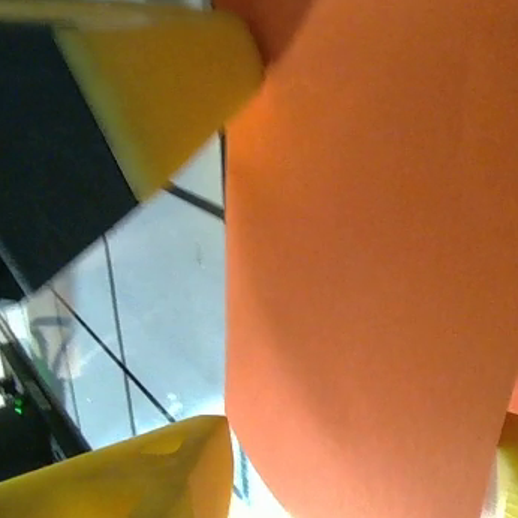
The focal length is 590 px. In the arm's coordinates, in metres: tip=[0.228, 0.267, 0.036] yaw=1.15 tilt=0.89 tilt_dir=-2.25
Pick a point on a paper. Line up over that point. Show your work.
Paper: pixel (407, 235)
Spot straight below the gripper: (433, 395)
Error right in the image ≈ -0.007 m
Error up in the image ≈ 0.028 m
Image right, in the arm's axes = (cos(yaw), sin(yaw)) = (cos(1.15), sin(1.15)) = (0.408, 0.913)
Image up, in the arm's axes = (-sin(yaw), cos(yaw)) = (-0.913, 0.408)
Move = error right × image right + error up × image up = -0.007 × (0.408, 0.913) + 0.028 × (-0.913, 0.408) = (-0.028, 0.005) m
Target = tip + move = (0.228, 0.267) + (-0.028, 0.005) = (0.200, 0.272) m
Length of the move = √((-0.028)² + 0.005²) = 0.028 m
Lined up to begin with (within 0.02 m)? 0.028 ≥ 0.02, so no
